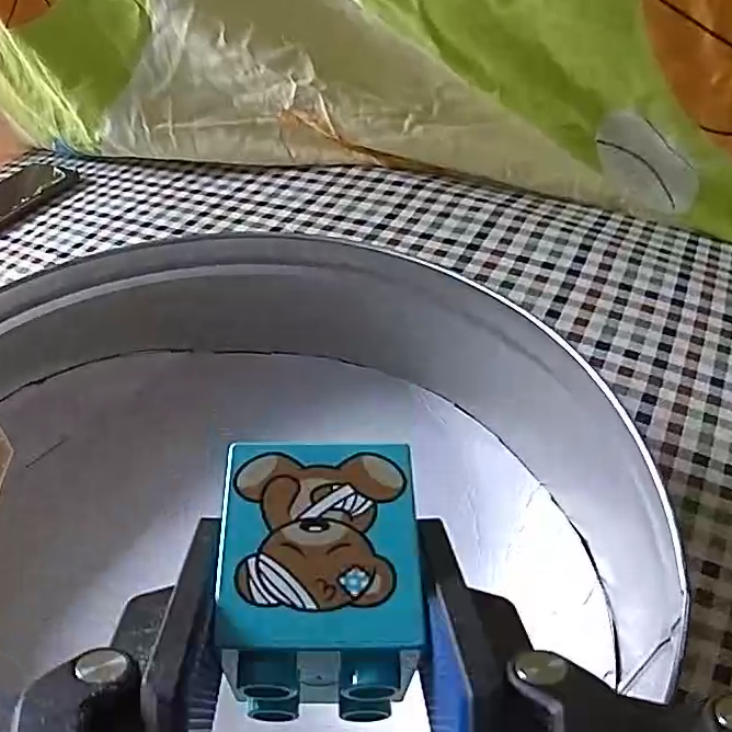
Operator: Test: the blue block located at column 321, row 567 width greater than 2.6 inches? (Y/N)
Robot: N
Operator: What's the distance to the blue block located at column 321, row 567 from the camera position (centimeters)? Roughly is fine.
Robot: 10 centimeters
